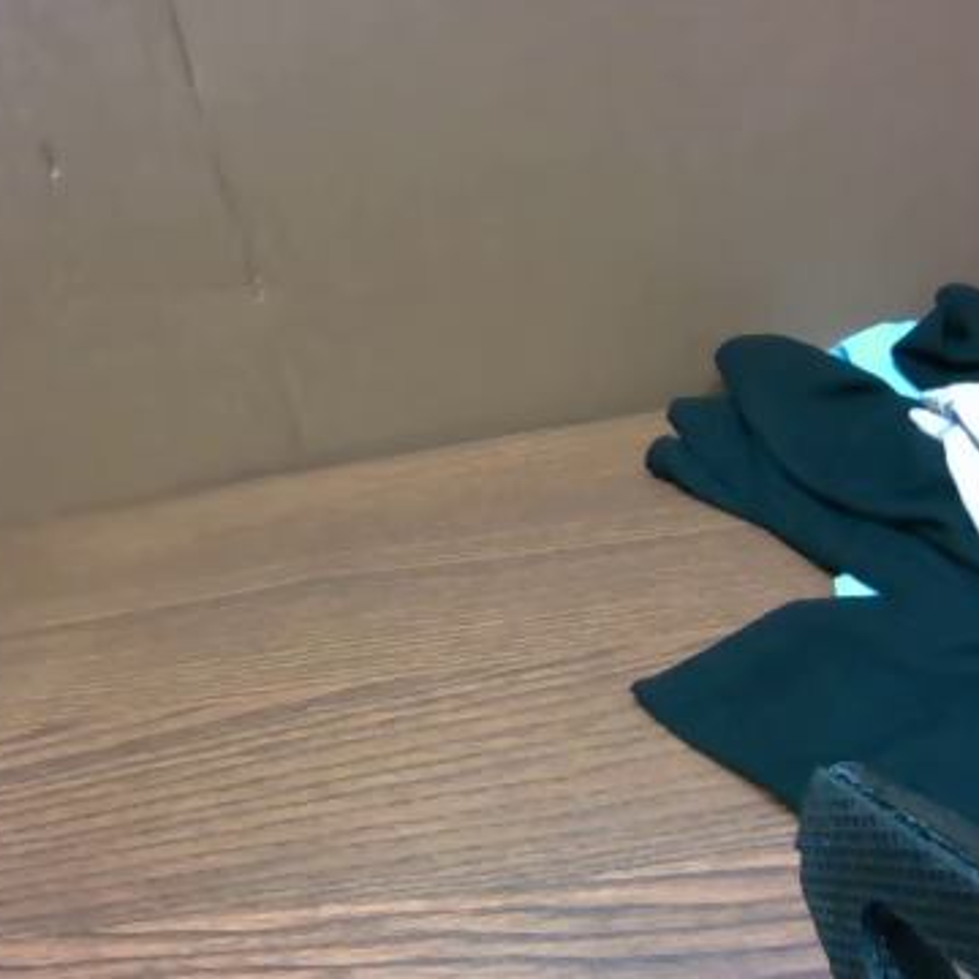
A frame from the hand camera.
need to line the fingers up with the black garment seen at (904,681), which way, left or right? Right
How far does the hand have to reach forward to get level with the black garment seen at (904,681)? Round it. Approximately 19 cm
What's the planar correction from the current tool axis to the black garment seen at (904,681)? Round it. Right by 19 cm and down by 13 cm
